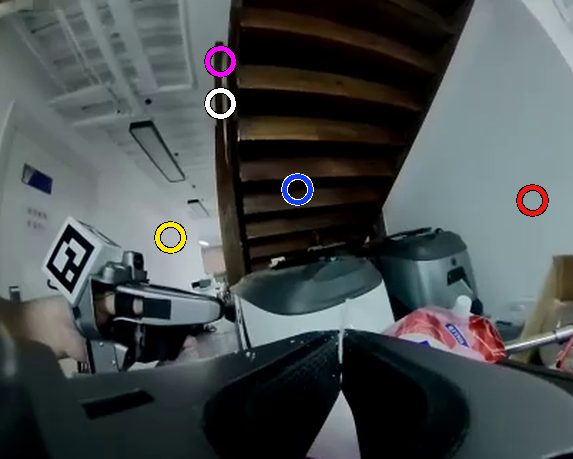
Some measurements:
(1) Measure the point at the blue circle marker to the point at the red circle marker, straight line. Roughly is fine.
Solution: 1.5 m.
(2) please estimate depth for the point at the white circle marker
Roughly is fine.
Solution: 1.4 m.
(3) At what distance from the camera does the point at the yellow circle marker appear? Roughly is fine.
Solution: 3.8 m.
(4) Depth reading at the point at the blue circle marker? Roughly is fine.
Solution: 1.6 m.
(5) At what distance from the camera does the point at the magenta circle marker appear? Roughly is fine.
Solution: 1.1 m.
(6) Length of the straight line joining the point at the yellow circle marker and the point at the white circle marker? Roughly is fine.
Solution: 3.1 m.
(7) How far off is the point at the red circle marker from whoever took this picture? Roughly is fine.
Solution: 0.6 m.
